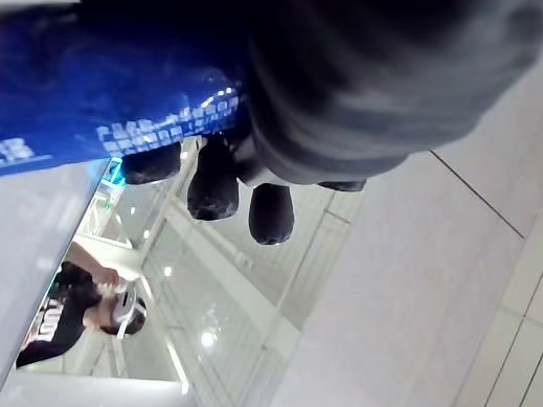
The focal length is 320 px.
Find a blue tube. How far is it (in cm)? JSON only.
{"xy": [43, 87], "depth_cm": 7.3}
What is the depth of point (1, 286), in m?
0.478
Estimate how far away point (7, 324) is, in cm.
49.2
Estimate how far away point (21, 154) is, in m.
0.083
